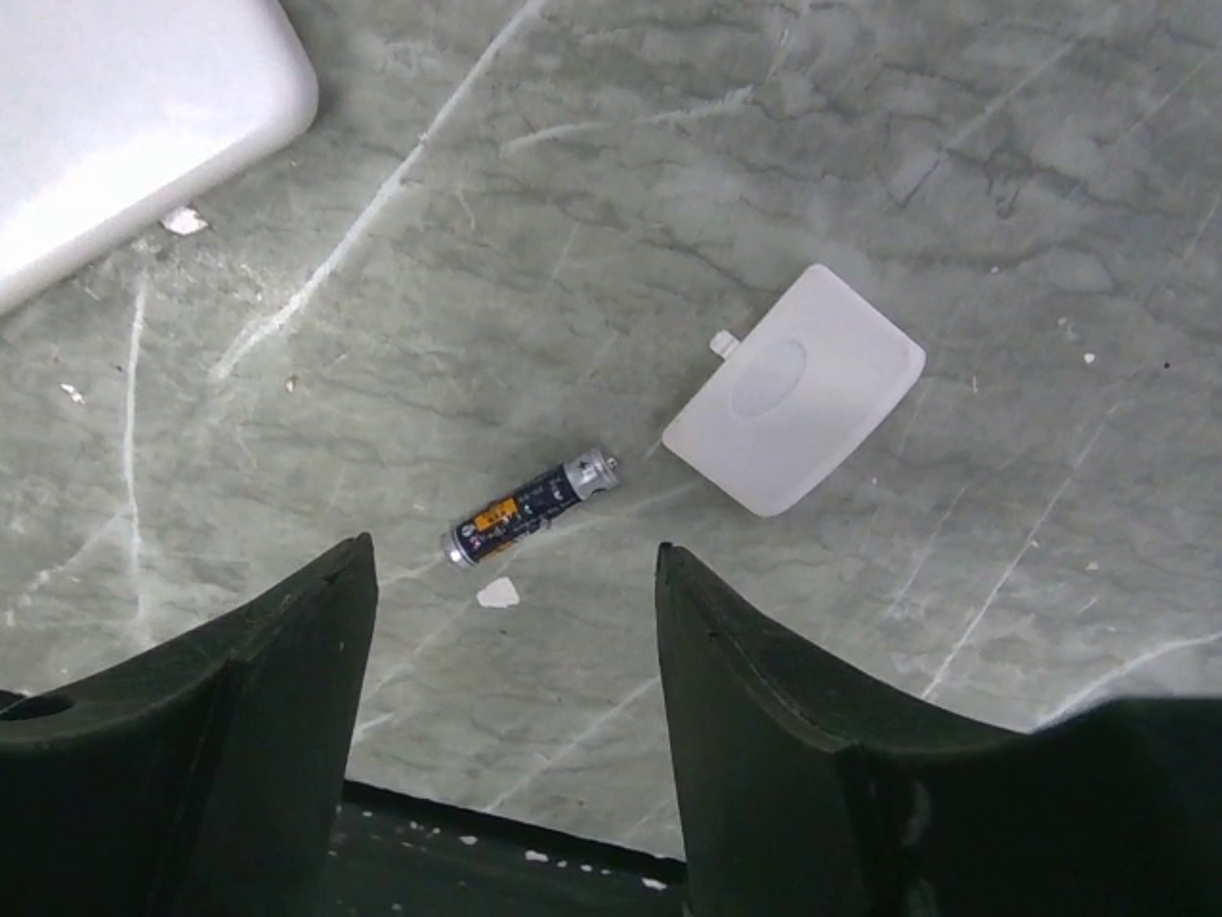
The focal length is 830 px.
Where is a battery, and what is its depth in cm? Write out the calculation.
Position in the image: (520, 514)
Edges: (446, 555), (616, 460)
Apparent size = √((616 − 446)² + (555 − 460)²) = 195 px
Physical size ≈ 4.4 cm
Distance from the camera = focal length × physical size / apparent size = 830 × 4.4 / 195 = 18.7 cm
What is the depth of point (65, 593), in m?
0.197
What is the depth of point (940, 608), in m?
0.205
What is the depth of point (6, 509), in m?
0.186
